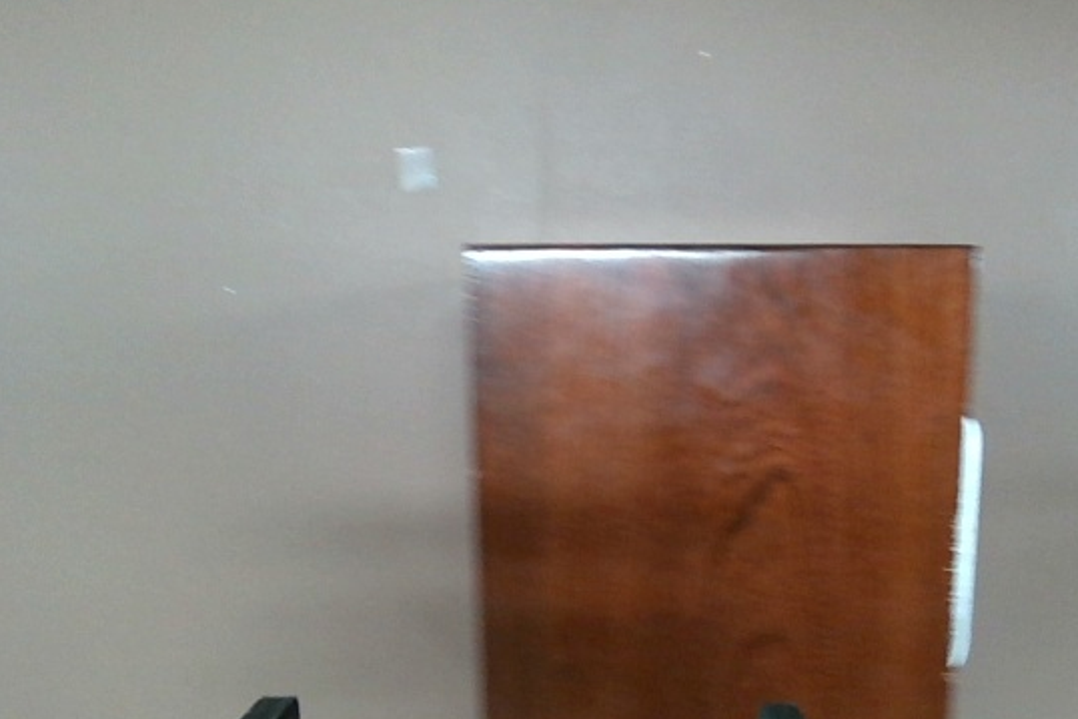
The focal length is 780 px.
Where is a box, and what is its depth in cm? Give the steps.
Location: (722, 561)
Opposite edges: (479, 562), (948, 562)
Size in the image = 948 - 479 = 469 px
Actual size ≈ 24.7 cm
Distance from the camera = focal length · actual size / size in the image = 780 · 24.7 / 469 = 41.1 cm
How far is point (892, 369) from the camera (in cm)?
39.4
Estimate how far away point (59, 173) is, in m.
0.56
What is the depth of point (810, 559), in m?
0.41
